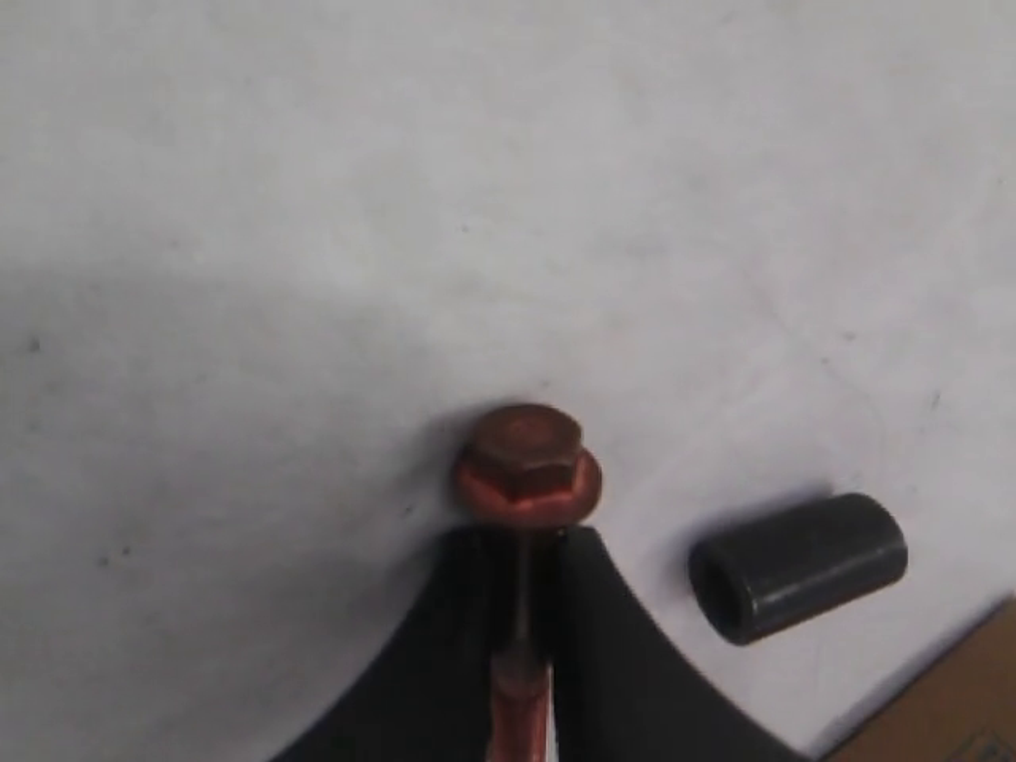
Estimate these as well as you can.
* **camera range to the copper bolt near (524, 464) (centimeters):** 10
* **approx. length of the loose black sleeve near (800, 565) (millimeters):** 40
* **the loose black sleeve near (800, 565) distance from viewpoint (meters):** 0.14
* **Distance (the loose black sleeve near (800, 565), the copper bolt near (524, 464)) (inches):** 3
